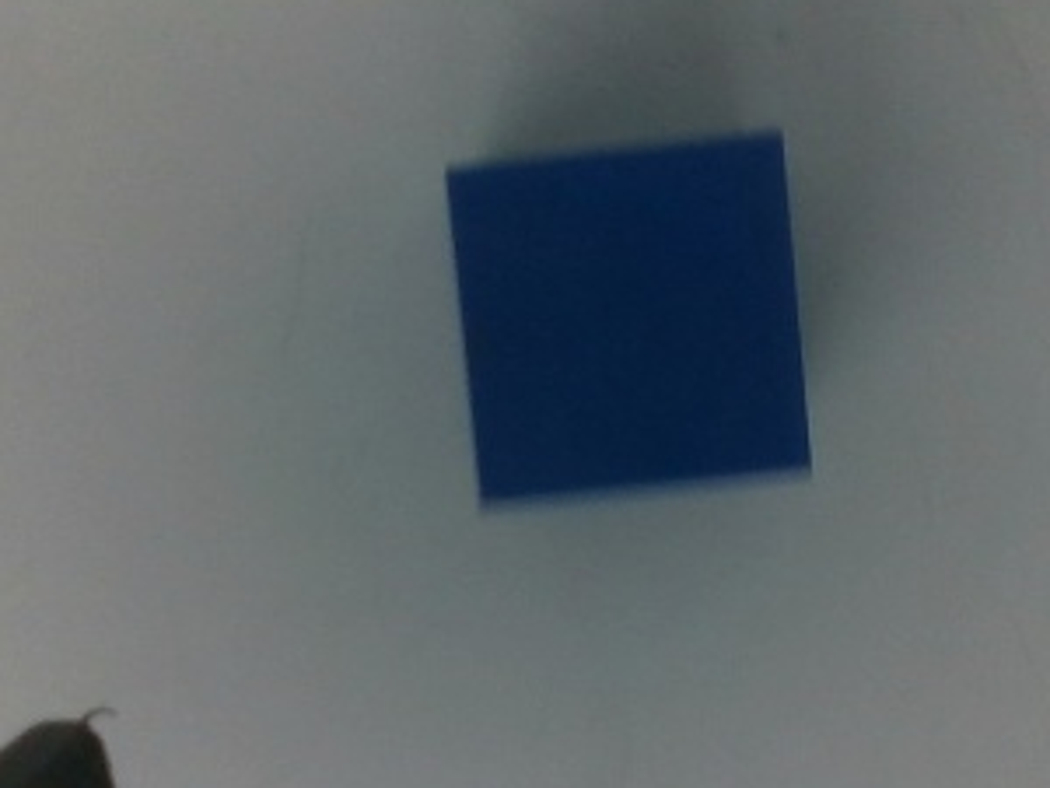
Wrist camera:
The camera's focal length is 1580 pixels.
Teleop here, how wide is the blue block located at (617, 243) so I can set the jaws (cm)? No need to be exact.
=> 5 cm
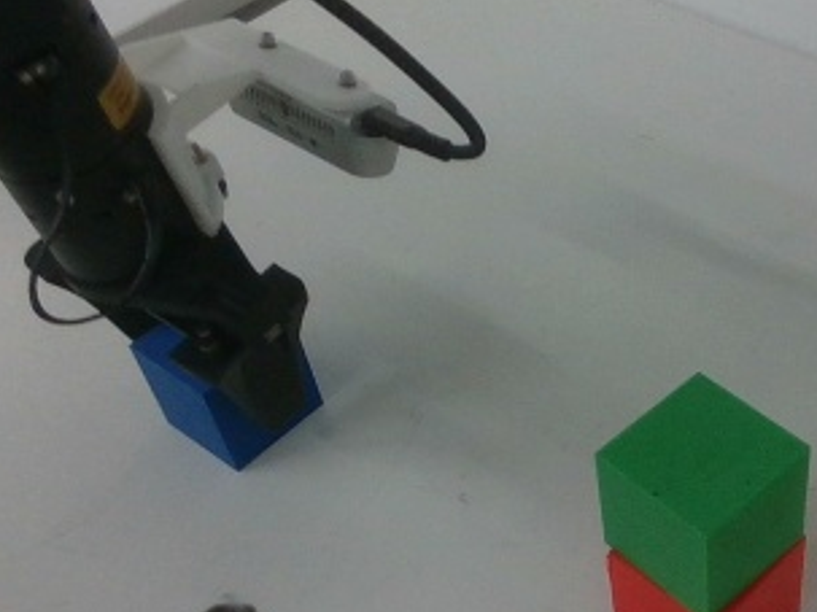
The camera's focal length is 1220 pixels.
Teleop here, how wide is the green cube located at (702, 470) so I can set the jaws (cm)? No need to be exact.
=> 7 cm
